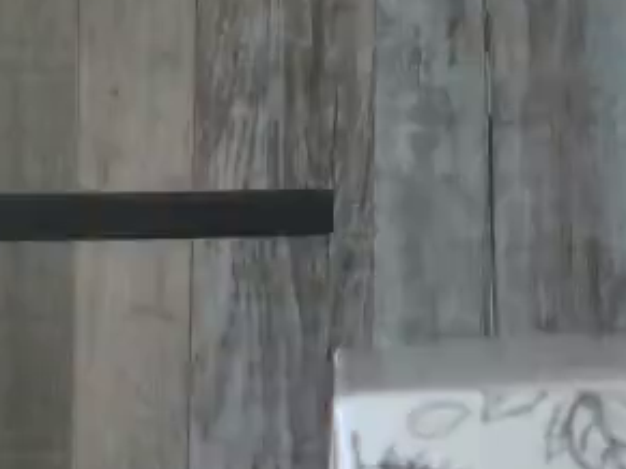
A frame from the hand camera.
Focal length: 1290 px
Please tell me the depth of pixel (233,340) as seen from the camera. About 51.1 centimetres.
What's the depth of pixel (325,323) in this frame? Around 51.1 centimetres.
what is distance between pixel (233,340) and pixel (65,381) It's about 6.8 centimetres.
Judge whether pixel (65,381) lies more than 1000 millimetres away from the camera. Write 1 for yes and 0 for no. 0
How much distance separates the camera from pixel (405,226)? Roughly 51.4 centimetres.
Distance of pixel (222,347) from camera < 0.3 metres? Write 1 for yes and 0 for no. 0
